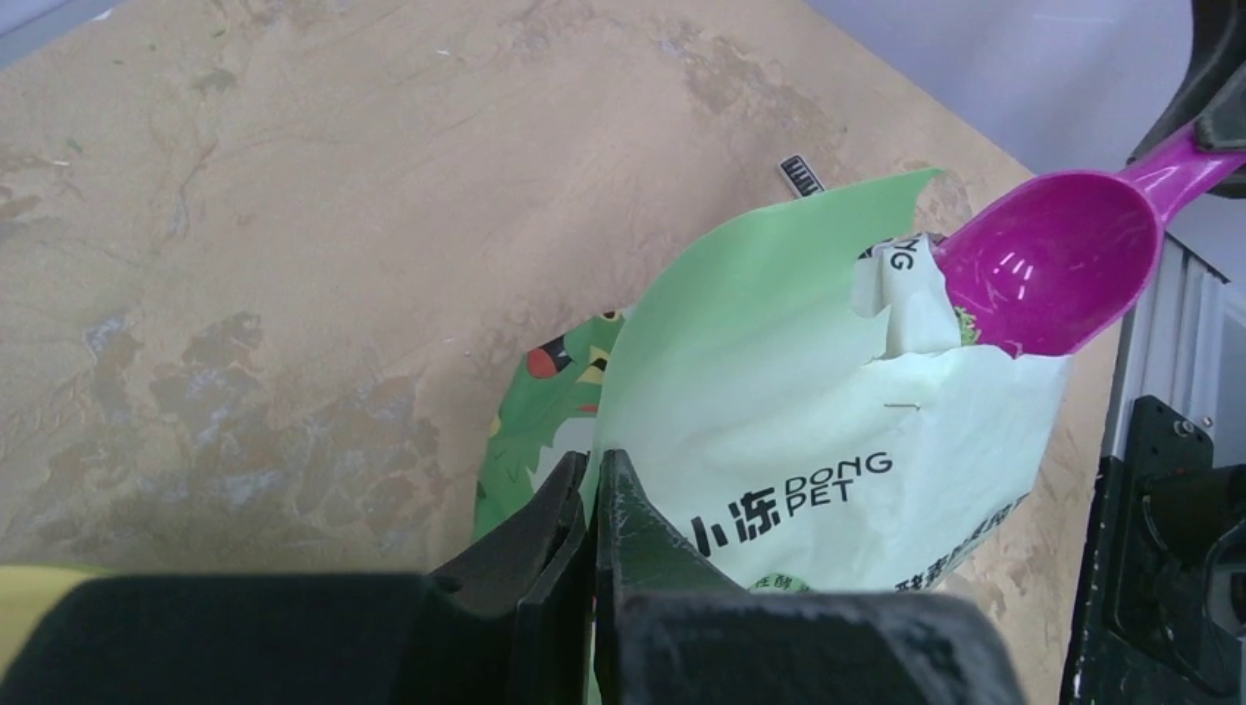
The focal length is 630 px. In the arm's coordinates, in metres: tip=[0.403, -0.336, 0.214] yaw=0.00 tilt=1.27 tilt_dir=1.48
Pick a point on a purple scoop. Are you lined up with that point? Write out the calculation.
Purple scoop: at (1049, 263)
Where the gripper would land if it went straight down: (509, 562)
Error right in the picture: about 0.182 m
Error up in the picture: about 0.097 m
Picture right, in the arm's axes = (cos(yaw), sin(yaw)) = (cos(0.00), sin(0.00)) = (1.000, 0.000)
Picture up, in the arm's axes = (-sin(yaw), cos(yaw)) = (0.000, 1.000)
Move = error right * picture right + error up * picture up = 0.182 * (1.000, 0.000) + 0.097 * (0.000, 1.000) = (0.182, 0.097) m
Target = tip + move = (0.403, -0.336) + (0.182, 0.097) = (0.585, -0.239) m
Length of the move = sqrt(0.182^2 + 0.097^2) = 0.206 m
Lined up (within 0.02 m)? 0.206 >= 0.02, so no
